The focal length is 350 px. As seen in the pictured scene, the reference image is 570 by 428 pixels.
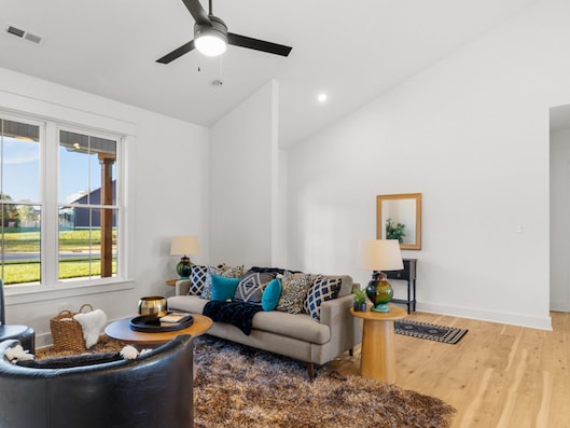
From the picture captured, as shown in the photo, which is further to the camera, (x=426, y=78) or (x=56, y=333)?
(x=426, y=78)

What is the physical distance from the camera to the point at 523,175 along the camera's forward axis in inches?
180

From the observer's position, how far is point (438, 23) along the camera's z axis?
4.47 m

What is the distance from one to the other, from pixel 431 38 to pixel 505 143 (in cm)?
172

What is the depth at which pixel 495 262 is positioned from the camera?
4.71 m

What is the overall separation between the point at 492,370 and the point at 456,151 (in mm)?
3128

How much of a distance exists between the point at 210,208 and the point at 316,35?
2.86m

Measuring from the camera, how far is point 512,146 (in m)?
4.66

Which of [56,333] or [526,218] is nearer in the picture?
[56,333]

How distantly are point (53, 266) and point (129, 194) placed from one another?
1.23 metres

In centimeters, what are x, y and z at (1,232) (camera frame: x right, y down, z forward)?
(-295, 20, 360)

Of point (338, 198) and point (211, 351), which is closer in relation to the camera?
point (211, 351)

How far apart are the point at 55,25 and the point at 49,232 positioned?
2.10m

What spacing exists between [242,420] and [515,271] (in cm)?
413

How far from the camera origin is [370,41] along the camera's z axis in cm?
443

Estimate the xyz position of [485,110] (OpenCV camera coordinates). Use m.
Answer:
(2.77, -1.42, 4.88)

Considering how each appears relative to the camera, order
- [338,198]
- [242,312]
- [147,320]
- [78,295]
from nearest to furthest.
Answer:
[147,320] → [242,312] → [78,295] → [338,198]

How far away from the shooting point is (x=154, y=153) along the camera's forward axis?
16.0 ft

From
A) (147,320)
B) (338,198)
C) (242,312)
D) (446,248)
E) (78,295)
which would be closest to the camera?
(147,320)

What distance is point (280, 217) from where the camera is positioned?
679cm

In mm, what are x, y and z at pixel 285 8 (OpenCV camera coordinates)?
(0, -2078, 3623)

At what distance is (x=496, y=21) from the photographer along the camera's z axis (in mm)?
4714

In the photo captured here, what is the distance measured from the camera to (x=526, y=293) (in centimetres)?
447
